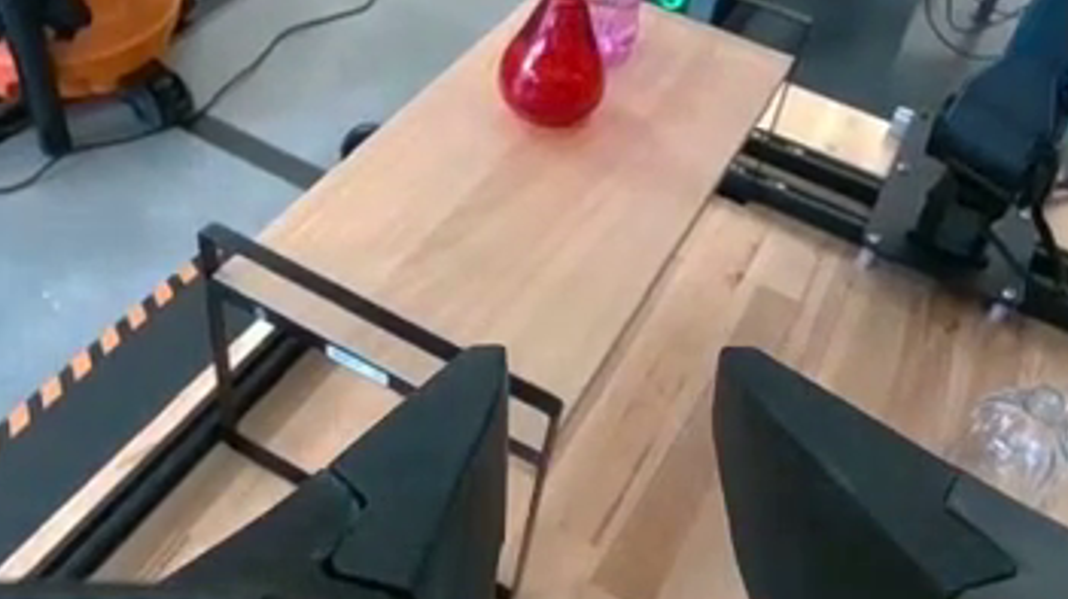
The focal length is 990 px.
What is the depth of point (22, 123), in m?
2.05
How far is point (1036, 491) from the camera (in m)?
0.65
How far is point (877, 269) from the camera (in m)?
0.79
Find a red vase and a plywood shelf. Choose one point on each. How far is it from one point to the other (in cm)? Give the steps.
Red vase: at (555, 62), depth ≈ 61.3 cm
Plywood shelf: at (591, 229), depth ≈ 57.1 cm
Offset across the image ≈ 10.5 cm
Depth offset = 61.3 - 57.1 = 4.2 cm
Straight-line distance = √(offset across the image² + depth offset²) = √(10.5² + 4.2²) = 11.3 cm
